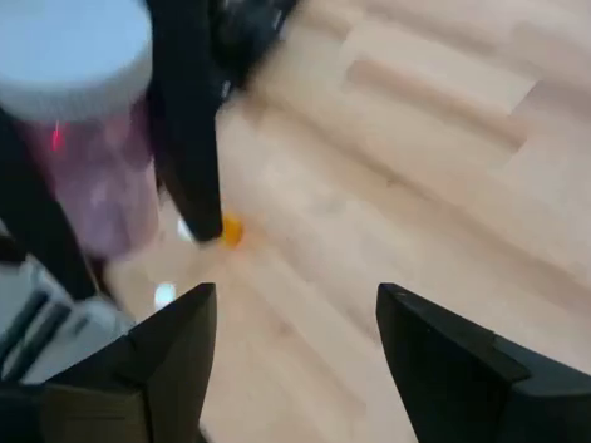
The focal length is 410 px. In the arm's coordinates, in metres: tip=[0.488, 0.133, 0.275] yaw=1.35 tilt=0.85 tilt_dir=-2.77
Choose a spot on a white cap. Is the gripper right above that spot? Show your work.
White cap: pixel (55, 52)
Going straight down, the gripper lands at: (458, 340)
Error right in the image ≈ 0.007 m, ignoring height (the point only appears left of the landing spot because of the viewpoint)
Error up in the image ≈ 0.020 m
Image right, in the arm's axes = (cos(yaw), sin(yaw)) = (cos(1.35), sin(1.35)) = (0.219, 0.976)
Image up, in the arm's axes = (-sin(yaw), cos(yaw)) = (-0.976, 0.219)
Move = error right × image right + error up × image up = 0.007 × (0.219, 0.976) + 0.020 × (-0.976, 0.219) = (-0.018, 0.011) m
Target = tip + move = (0.488, 0.133) + (-0.018, 0.011) = (0.470, 0.144) m
Distance to move = √((-0.018)² + 0.011²) = 0.021 m
Lined up (within 0.02 m)? 0.021 ≥ 0.02, so no
